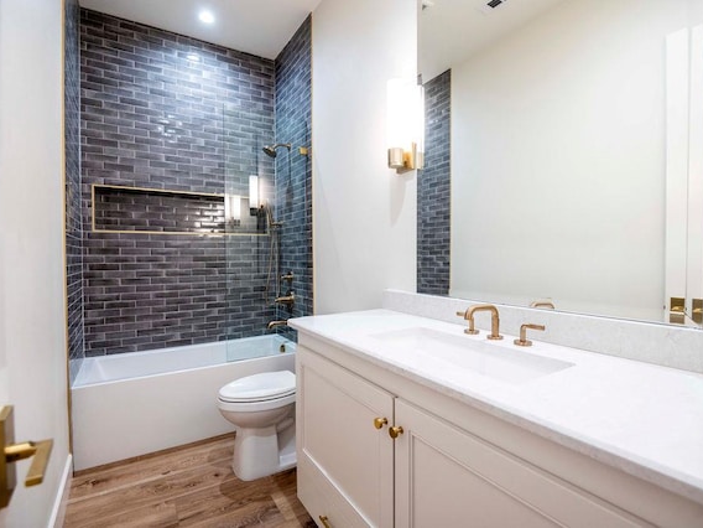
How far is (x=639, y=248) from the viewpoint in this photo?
39.9 inches

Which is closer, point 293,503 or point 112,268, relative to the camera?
point 293,503

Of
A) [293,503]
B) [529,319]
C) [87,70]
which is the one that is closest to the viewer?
[529,319]

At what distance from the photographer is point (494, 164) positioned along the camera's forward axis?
1.48 metres

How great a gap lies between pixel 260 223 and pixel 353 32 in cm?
156

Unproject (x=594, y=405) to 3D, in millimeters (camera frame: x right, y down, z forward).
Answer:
(487, 284, 685)

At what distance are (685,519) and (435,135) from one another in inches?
63.3

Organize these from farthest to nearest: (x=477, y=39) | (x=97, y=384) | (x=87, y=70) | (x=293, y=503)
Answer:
1. (x=87, y=70)
2. (x=97, y=384)
3. (x=293, y=503)
4. (x=477, y=39)

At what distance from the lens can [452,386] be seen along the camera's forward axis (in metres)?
0.82

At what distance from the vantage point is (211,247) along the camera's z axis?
321 cm

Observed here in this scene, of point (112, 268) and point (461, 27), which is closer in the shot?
point (461, 27)

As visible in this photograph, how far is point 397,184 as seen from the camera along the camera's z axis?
6.26 feet

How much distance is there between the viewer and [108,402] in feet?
7.42

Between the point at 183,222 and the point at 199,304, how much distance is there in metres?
0.73

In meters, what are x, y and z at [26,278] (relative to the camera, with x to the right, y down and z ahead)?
(-1.08, 0.05, 1.20)

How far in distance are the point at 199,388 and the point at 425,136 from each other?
7.30ft

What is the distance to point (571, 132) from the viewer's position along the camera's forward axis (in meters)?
1.20

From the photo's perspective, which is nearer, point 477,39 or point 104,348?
point 477,39

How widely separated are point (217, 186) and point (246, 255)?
32.0 inches

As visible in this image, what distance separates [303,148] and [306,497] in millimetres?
2362

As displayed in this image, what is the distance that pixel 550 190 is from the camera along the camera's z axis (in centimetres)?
128

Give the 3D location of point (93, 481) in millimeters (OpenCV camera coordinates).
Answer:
(-1489, 1255, 2072)

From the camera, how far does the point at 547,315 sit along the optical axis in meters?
1.19
